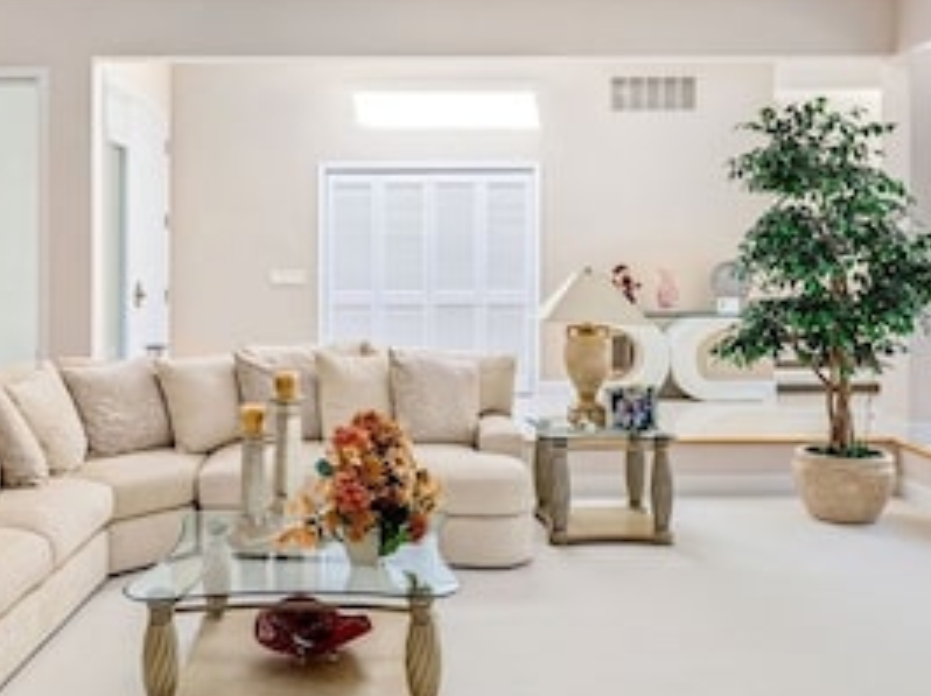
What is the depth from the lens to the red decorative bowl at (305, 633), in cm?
300.0
